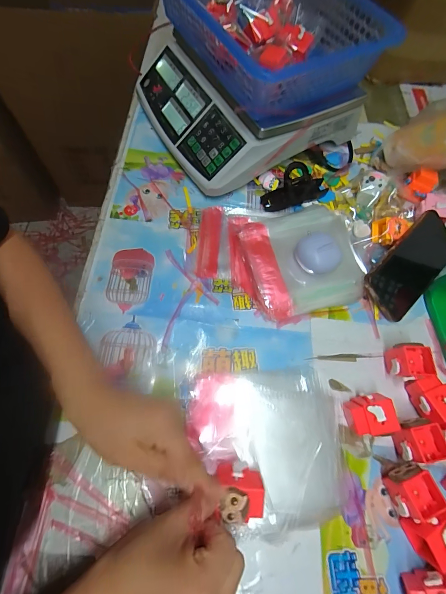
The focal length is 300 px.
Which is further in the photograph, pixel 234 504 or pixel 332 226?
pixel 332 226

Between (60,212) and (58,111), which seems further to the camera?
(60,212)

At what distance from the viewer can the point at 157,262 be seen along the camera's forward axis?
1.366 feet

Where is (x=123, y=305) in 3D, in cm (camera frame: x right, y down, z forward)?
(-13.0, 0.9, 39.1)

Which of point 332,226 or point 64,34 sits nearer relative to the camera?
point 332,226

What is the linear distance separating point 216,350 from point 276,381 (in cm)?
8.0

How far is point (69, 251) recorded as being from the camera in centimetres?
116.0

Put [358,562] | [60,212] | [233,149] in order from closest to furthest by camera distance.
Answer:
[358,562] → [233,149] → [60,212]

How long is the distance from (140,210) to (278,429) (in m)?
0.340

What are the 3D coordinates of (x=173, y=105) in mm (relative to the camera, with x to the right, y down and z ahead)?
(-78, -303, 442)

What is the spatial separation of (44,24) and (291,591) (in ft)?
3.419

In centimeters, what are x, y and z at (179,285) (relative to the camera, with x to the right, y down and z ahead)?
(-6.0, -1.8, 40.7)

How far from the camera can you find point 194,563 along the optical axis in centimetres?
25.2

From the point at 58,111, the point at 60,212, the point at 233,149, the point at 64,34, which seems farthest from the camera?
the point at 60,212

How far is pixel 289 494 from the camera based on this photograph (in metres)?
0.338

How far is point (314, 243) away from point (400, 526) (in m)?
0.308

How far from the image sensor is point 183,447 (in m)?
0.269

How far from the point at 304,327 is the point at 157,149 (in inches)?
14.29

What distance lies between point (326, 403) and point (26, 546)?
335 mm

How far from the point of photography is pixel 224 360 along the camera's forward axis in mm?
385

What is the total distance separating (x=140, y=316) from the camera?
1.277 ft

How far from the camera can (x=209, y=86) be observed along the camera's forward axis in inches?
16.13

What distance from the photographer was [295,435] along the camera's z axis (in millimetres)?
354
